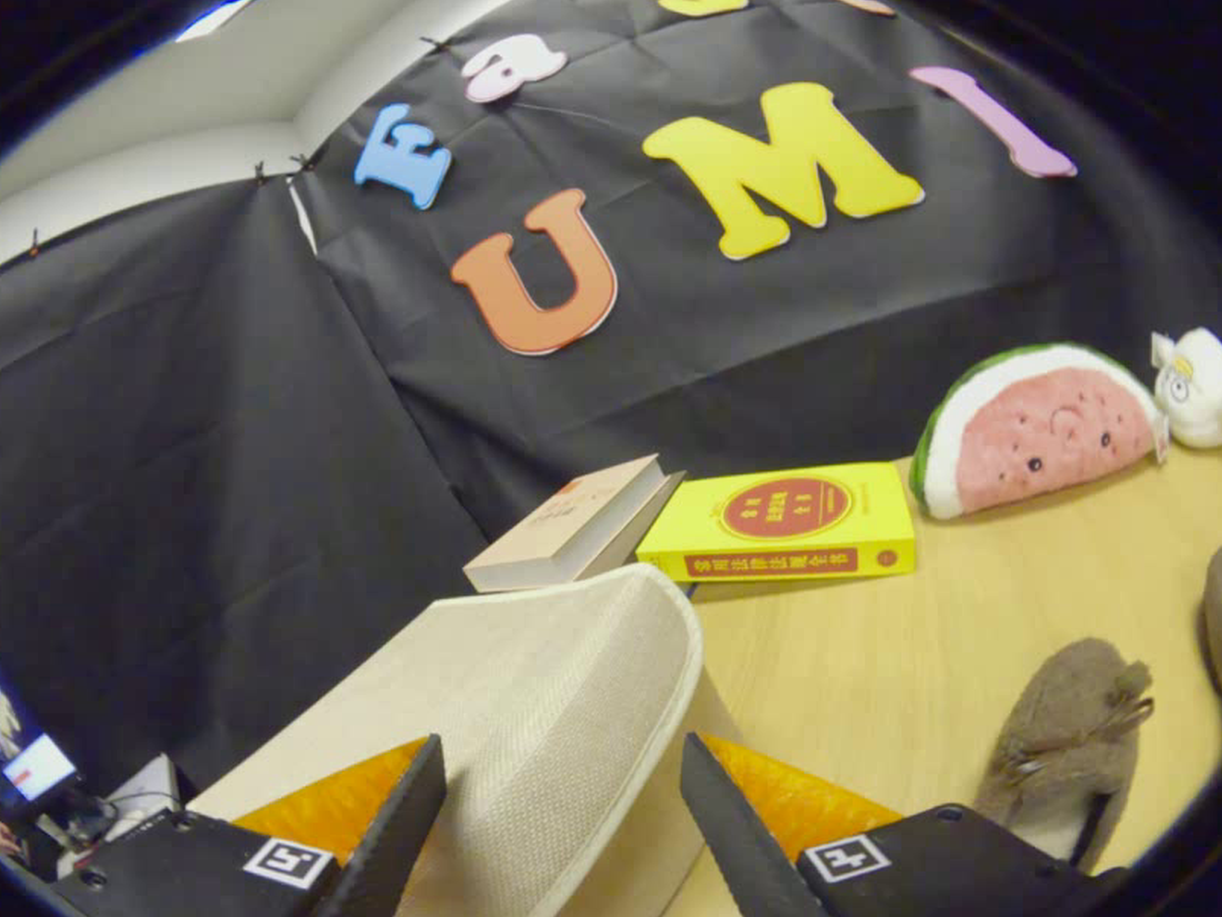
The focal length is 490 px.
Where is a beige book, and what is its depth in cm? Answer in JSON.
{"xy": [576, 522], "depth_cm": 55.5}
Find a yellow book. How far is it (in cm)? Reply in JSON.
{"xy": [780, 522], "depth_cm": 44.7}
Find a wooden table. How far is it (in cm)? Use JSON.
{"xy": [897, 640], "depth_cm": 29.6}
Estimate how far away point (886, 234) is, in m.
0.468
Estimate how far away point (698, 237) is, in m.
0.629
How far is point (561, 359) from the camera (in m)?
0.864
